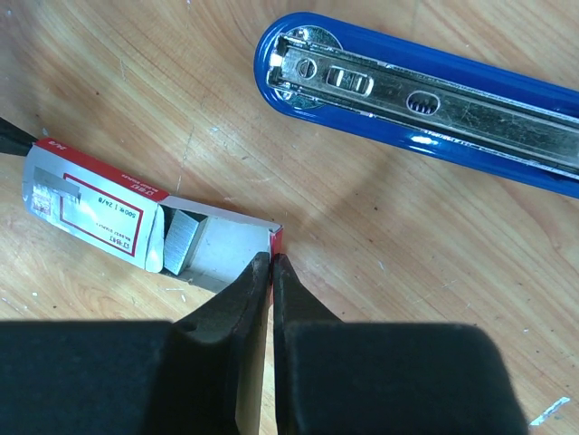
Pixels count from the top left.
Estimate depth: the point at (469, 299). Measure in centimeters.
15.4
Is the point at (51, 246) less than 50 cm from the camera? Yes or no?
yes
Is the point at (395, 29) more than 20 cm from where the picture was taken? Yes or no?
no
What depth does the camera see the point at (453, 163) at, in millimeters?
132
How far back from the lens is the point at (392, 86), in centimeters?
10.7
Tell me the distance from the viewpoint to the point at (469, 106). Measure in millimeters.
105
